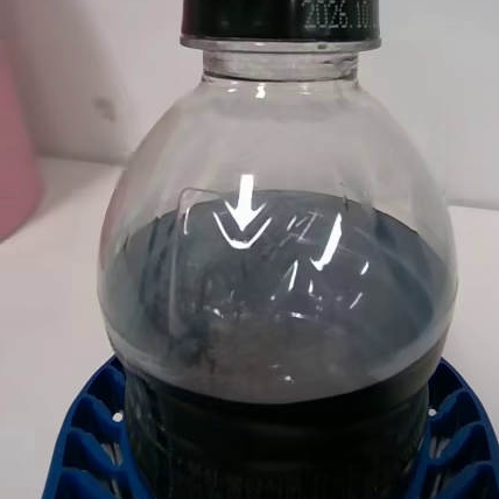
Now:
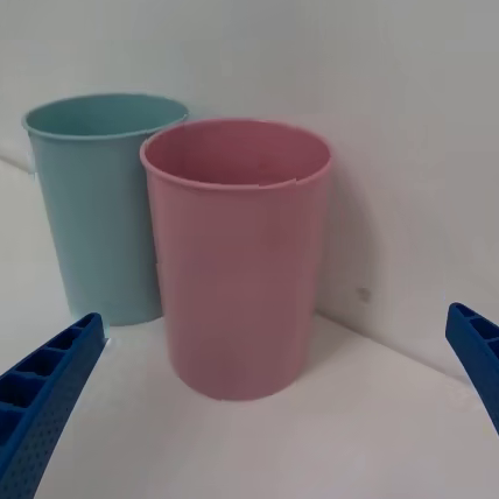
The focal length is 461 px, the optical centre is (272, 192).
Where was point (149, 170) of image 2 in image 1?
out of view
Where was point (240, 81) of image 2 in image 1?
out of view
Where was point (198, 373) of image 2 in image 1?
out of view
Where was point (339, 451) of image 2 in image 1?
[71, 284]
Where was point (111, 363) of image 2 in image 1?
out of view
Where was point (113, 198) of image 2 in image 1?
out of view
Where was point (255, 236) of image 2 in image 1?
out of view
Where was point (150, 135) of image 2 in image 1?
out of view
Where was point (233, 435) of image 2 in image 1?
out of view
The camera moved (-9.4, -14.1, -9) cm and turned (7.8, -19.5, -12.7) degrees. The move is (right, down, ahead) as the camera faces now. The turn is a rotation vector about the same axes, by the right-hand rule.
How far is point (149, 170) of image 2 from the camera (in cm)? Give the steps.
Match in image 1: out of view, so can't triangulate
Estimated depth: about 35.5 cm
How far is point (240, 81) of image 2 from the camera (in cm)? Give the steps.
Match in image 1: out of view, so can't triangulate
Estimated depth: about 48.6 cm
